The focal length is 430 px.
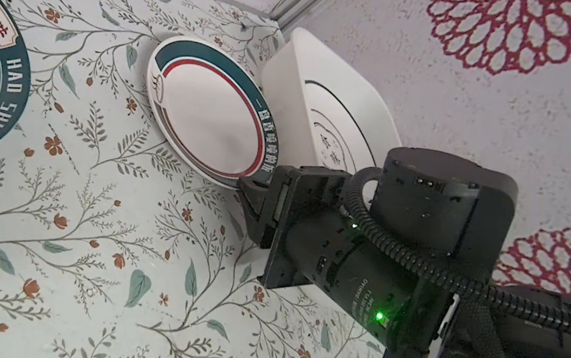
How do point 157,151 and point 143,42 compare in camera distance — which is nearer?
point 157,151

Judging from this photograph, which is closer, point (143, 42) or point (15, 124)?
point (15, 124)

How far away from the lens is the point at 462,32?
2.320 feet

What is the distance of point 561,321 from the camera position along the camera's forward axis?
0.28m

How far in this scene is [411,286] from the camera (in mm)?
305

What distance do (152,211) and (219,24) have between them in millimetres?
326

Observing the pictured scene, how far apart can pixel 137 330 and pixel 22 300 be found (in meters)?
0.09

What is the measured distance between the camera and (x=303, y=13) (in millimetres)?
799

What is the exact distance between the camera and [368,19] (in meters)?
0.77

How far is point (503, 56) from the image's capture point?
2.255 feet

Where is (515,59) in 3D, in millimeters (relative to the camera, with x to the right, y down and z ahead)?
(278, -143, 681)

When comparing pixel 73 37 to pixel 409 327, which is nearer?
pixel 409 327

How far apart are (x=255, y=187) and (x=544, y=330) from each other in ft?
0.74

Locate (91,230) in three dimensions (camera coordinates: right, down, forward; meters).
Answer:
(-0.143, 0.036, 0.295)

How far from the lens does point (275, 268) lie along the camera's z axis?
0.38m

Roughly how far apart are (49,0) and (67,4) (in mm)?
20

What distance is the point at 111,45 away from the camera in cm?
39.0

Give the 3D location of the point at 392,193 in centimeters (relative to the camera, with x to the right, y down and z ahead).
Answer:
(5.8, 0.8, 29.0)

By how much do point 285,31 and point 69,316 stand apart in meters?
0.65

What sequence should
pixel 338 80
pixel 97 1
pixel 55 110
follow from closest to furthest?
pixel 55 110, pixel 97 1, pixel 338 80

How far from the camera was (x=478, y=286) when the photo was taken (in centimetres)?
28.1

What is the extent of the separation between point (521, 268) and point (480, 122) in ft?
0.61

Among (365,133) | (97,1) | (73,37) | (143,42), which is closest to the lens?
(73,37)
